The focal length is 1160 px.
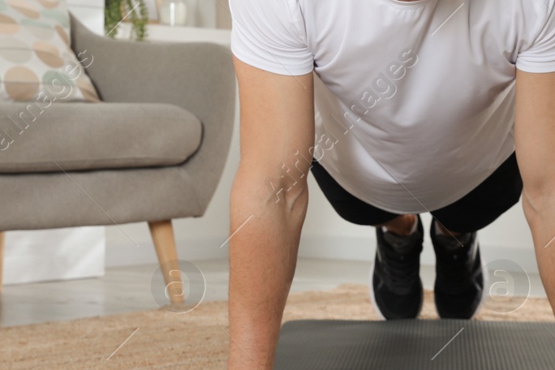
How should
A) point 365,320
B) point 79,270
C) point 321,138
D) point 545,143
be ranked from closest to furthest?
point 545,143 → point 321,138 → point 365,320 → point 79,270

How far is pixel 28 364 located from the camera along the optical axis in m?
2.07

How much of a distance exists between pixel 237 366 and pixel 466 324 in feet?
2.88

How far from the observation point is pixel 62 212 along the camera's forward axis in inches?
106

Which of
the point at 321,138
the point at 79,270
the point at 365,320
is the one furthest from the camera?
the point at 79,270

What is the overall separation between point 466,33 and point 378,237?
925 millimetres

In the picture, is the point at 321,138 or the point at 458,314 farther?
the point at 458,314

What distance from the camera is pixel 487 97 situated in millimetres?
1665

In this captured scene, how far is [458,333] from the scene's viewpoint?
2.18m

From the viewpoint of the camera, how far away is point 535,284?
3475 millimetres

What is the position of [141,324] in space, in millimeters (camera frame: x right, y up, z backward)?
(-295, -303, -2569)

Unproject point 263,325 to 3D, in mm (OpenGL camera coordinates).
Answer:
(-17, -179, -1488)

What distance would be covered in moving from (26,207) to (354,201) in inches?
33.1

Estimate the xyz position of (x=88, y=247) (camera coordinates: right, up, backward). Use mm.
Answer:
(-597, -195, -3727)

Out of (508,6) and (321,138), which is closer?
(508,6)

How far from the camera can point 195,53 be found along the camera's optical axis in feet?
9.90

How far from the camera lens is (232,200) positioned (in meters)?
1.54

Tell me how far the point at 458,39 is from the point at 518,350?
696 millimetres

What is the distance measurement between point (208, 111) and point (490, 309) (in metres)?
0.86

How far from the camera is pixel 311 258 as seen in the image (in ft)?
14.7

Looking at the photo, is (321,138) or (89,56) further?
(89,56)

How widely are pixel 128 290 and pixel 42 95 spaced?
0.69m

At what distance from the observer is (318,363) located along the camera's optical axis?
1.91 meters
